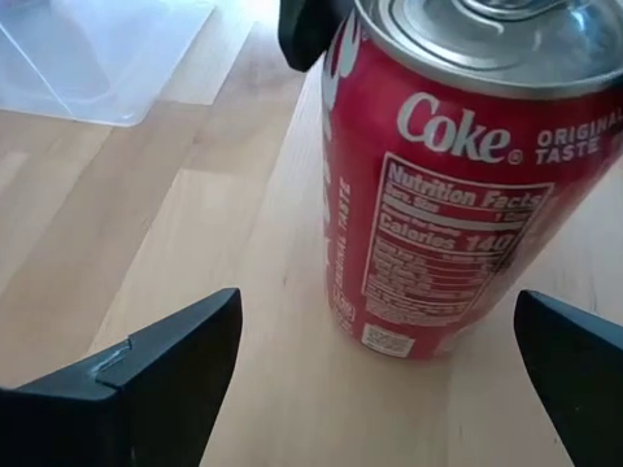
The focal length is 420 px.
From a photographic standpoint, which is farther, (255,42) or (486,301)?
(255,42)

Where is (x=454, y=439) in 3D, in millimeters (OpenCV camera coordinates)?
(51, 73, 145)

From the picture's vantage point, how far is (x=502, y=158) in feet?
0.238

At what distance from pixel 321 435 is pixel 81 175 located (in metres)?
0.171

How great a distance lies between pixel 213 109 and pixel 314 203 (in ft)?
0.290

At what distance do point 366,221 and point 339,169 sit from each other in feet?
0.044

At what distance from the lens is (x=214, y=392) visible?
9.1cm

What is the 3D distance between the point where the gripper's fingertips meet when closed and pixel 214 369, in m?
0.040

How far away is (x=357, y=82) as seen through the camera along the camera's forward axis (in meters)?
0.080

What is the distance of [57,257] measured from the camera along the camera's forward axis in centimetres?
19.0

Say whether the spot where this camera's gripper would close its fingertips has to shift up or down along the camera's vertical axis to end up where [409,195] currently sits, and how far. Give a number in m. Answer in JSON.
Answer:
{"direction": "up", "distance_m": 0.028}

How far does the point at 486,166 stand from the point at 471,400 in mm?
111

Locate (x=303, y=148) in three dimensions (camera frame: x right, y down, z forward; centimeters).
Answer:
(-0.4, -4.5, 22.3)

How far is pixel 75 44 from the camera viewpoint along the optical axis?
0.910 feet

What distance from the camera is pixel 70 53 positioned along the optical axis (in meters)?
0.272

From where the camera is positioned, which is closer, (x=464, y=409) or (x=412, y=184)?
(x=412, y=184)

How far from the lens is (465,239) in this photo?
0.088 m

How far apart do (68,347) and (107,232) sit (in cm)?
5.4

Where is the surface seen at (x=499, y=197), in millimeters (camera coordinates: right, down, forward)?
(35, -7, 78)

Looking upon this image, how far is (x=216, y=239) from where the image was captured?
0.194 metres

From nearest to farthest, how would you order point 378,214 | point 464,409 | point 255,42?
point 378,214
point 464,409
point 255,42

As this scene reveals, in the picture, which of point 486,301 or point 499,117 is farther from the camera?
point 486,301

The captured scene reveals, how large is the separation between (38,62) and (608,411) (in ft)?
1.075

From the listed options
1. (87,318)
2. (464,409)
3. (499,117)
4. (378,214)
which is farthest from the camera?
(87,318)

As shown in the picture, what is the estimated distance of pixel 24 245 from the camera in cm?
19.4

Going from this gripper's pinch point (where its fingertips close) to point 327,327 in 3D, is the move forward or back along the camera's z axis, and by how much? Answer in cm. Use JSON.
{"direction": "forward", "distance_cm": 6.0}

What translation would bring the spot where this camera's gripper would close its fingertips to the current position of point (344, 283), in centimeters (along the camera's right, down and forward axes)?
(-0.4, -0.5, 1.9)
